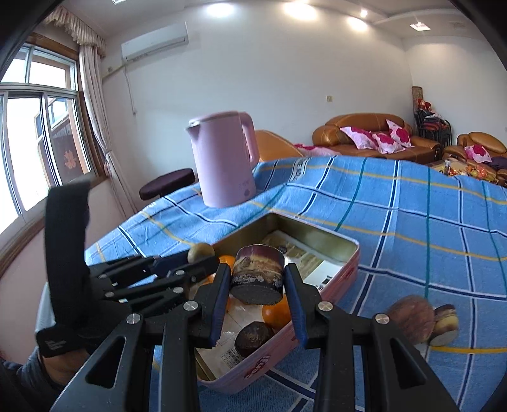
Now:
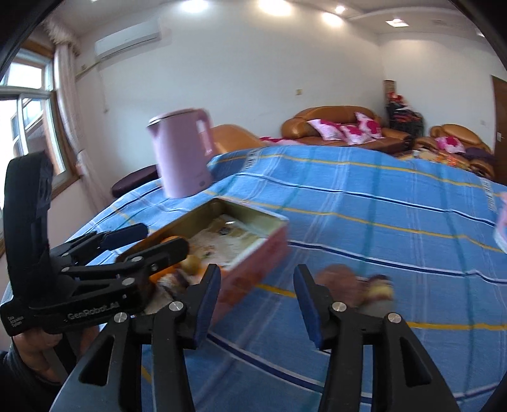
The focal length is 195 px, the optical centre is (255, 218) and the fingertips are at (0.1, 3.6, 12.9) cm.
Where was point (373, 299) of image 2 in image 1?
[443, 330]
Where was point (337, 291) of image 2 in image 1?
[419, 325]
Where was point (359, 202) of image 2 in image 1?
[415, 222]
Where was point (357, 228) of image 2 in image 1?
[415, 250]
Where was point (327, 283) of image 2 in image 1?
[408, 317]
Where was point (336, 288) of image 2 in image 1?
[416, 322]
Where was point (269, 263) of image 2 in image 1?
[341, 292]
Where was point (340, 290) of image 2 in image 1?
[421, 324]
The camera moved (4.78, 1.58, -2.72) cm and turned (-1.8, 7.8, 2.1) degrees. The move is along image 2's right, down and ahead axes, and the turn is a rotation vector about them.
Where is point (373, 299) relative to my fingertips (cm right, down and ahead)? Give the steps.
Match in image 1: (443, 330)
Lens distortion: too large to triangulate
Estimated depth ≈ 13.6 cm
Right of the camera ≈ 10.2 cm
Down from the camera ≈ 7.1 cm
Offset = (right, down, depth) - fingertips = (10.2, 7.1, 13.6) - (0.1, 3.6, 12.9) = (10.1, 3.5, 0.7) cm
Between the fingers? no
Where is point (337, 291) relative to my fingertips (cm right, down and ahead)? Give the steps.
Match in image 1: (419, 325)
Lens distortion: too large to triangulate
Estimated depth ≈ 14.1 cm
Right of the camera ≈ 6.7 cm
Down from the camera ≈ 5.9 cm
Offset = (right, down, depth) - fingertips = (6.7, 5.9, 14.1) - (0.1, 3.6, 12.9) = (6.6, 2.3, 1.2) cm
Between the fingers? no
